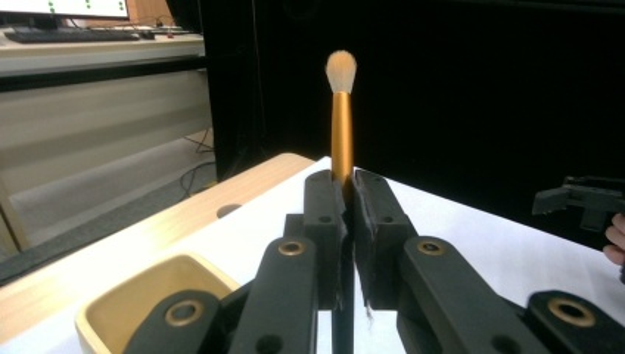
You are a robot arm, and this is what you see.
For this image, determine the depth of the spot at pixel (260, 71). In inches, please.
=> 55.2 inches.
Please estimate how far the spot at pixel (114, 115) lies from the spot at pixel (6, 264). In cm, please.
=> 68.1 centimeters.
